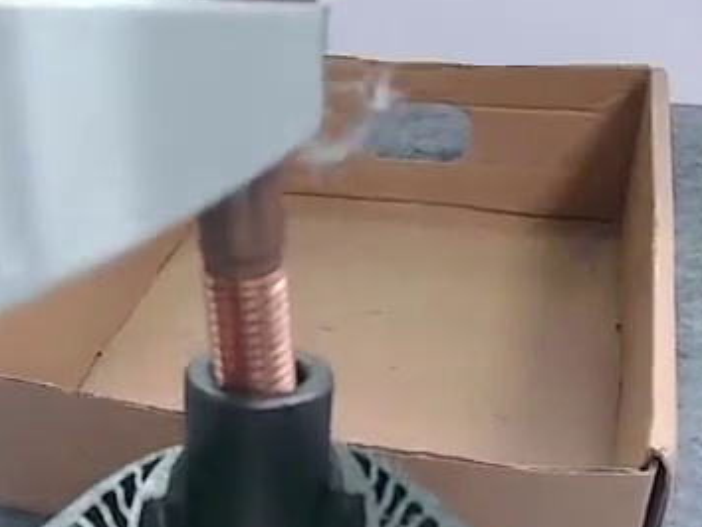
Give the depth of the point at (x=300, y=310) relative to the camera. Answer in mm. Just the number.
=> 341
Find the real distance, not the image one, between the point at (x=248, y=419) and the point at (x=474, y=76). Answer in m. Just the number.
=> 0.272
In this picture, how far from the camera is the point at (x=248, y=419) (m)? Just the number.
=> 0.103
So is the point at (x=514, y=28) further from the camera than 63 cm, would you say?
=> no
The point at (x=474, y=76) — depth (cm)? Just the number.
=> 35.2
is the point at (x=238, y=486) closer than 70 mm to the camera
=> no
